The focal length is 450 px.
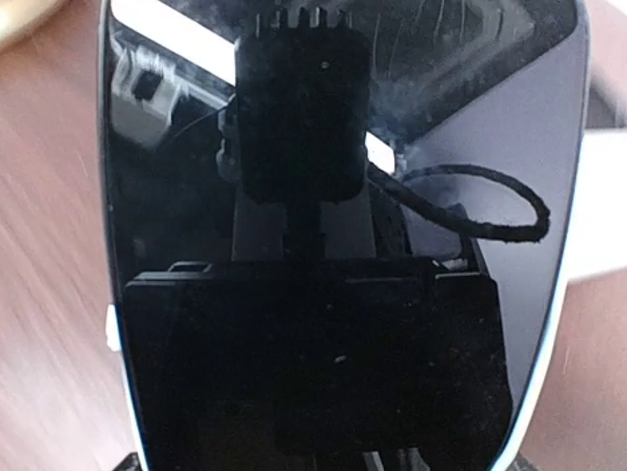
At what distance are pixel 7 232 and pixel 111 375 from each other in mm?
120

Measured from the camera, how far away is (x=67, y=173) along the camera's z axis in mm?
265

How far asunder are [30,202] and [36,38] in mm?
163

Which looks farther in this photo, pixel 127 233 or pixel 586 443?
pixel 586 443

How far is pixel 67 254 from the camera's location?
0.802 ft

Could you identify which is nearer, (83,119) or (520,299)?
(520,299)

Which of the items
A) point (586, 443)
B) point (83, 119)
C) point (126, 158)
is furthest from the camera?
point (83, 119)

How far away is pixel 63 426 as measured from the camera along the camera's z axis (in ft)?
0.683

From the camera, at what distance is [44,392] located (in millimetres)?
214

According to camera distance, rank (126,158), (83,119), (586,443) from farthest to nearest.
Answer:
(83,119), (586,443), (126,158)

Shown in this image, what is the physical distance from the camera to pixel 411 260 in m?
0.070

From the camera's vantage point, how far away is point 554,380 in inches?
9.30

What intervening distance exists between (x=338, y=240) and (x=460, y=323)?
2.4cm

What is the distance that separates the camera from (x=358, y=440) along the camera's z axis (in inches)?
3.09

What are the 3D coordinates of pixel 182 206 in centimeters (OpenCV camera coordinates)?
(-2.0, -0.4, 6.8)

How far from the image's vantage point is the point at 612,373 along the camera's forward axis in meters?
0.239

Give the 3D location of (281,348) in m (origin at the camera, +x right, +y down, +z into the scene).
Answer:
(-0.006, 0.019, 0.076)

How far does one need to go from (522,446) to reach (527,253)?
0.212m

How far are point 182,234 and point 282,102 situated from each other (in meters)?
0.026

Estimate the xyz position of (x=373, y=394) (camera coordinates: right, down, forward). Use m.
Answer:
(0.011, 0.028, 0.077)

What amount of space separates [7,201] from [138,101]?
26.2cm

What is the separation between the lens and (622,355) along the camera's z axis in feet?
0.802
